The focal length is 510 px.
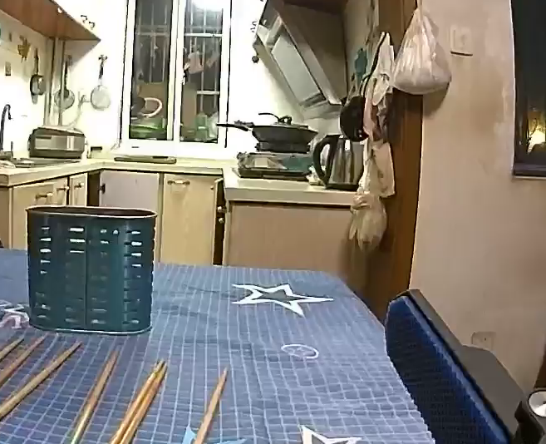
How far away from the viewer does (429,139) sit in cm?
152.9

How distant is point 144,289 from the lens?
57.9cm

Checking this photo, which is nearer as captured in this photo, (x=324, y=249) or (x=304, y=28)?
(x=324, y=249)

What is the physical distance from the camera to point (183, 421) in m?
0.39

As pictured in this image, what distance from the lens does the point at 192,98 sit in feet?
12.17

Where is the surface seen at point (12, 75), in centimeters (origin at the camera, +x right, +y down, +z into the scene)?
(-156.9, -87.3, 273.1)

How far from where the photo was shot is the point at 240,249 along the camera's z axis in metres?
1.80

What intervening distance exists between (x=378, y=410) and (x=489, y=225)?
1.33 meters

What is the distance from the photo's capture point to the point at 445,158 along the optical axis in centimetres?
154.6

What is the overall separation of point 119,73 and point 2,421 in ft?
11.52

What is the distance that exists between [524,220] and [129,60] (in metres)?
3.01

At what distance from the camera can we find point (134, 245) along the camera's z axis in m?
0.56

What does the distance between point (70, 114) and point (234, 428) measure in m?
3.50

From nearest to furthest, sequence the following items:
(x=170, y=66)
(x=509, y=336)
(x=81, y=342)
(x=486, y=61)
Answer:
(x=81, y=342) < (x=486, y=61) < (x=509, y=336) < (x=170, y=66)

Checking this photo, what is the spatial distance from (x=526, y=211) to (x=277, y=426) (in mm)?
1505

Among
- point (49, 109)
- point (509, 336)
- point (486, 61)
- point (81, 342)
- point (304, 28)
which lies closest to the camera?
point (81, 342)

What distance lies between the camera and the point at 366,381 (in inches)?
19.16

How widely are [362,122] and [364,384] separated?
49.82 inches

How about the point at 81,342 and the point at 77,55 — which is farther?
the point at 77,55

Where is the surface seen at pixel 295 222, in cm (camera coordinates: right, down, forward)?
(7.9, 0.2, 180.8)

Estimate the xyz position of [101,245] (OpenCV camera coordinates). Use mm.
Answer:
(-188, 29, 546)

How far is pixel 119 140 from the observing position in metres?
3.58
